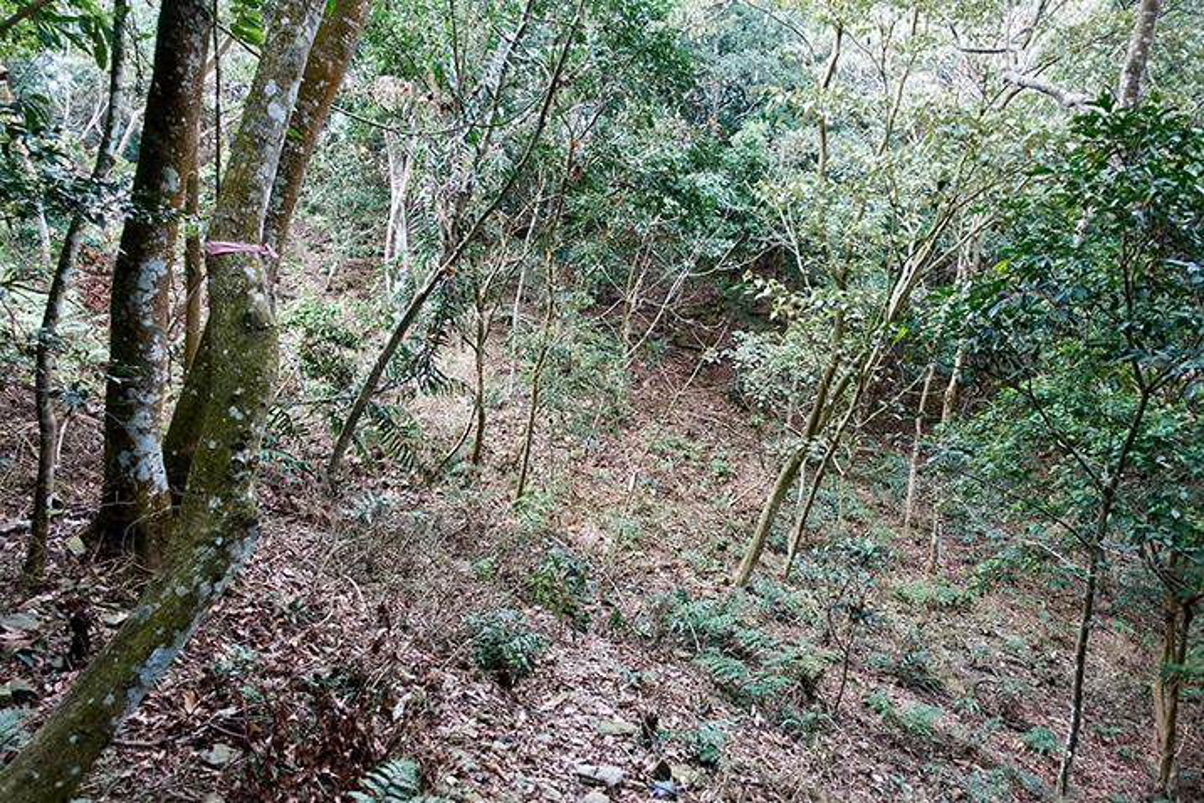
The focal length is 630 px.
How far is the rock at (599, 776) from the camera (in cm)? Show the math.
Edges: (574, 771), (626, 779)
Actual span ≈ 30.4 cm
Span in pixels = √((626 − 574)² + (779 − 771)²) = 53 px
Depth = focal length × actual span / span in pixels = 630 × 30.4 / 53 = 361.4 cm
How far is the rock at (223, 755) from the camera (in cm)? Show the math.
Edges: (200, 755), (241, 755)
Actual span ≈ 16.5 cm
Span in pixels = 241 − 200 = 41 px
Depth = focal length × actual span / span in pixels = 630 × 16.5 / 41 = 253.5 cm
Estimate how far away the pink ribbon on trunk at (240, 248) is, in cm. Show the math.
Edges: (204, 248), (276, 250)
Actual span ≈ 21.4 cm
Span in pixels = √((276 − 204)² + (250 − 248)²) = 72 px
Depth = focal length × actual span / span in pixels = 630 × 21.4 / 72 = 187.2 cm
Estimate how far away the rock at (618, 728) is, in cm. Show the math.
Edges: (597, 728), (637, 728)
Actual span ≈ 27.5 cm
Span in pixels = 637 − 597 = 40 px
Depth = focal length × actual span / span in pixels = 630 × 27.5 / 40 = 433.1 cm
